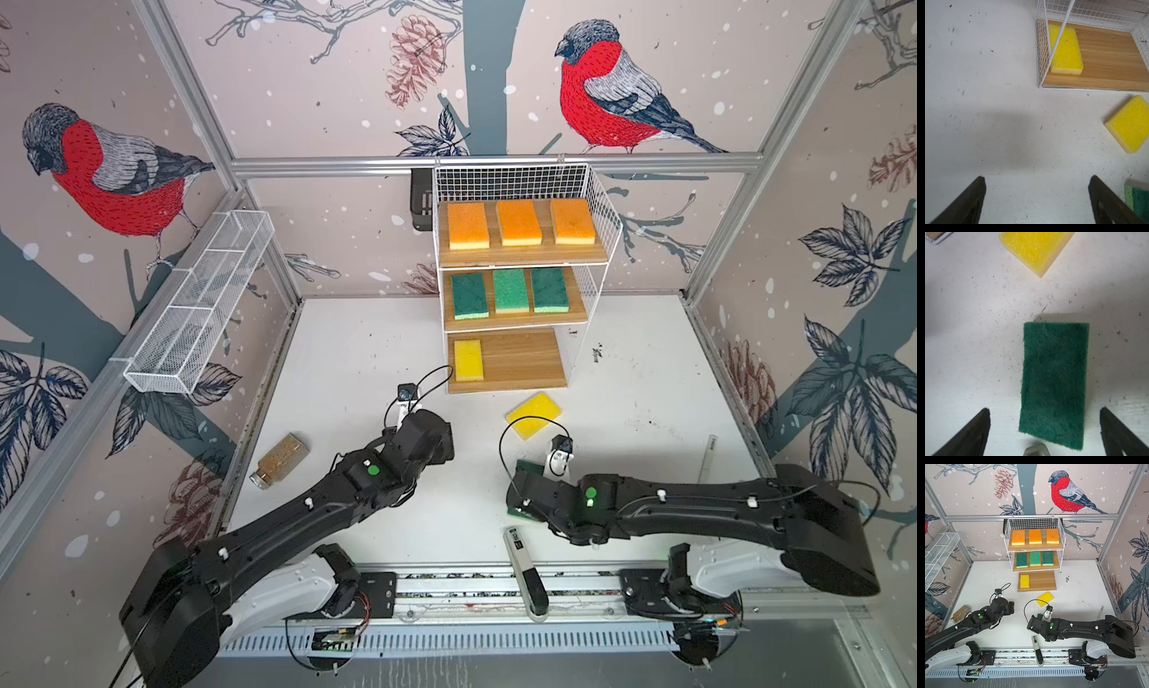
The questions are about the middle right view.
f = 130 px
Along the approach axis only, how far from the fingertips to the lone green sponge at pixel (1054, 383)?
(a) 20 mm
(b) 62 mm
(c) 108 mm
(d) 36 mm
Answer:
d
Which way should the end effector shift to line up with the lone green sponge at pixel (1054, 383), left or right?
(a) right
(b) left
Answer:
a
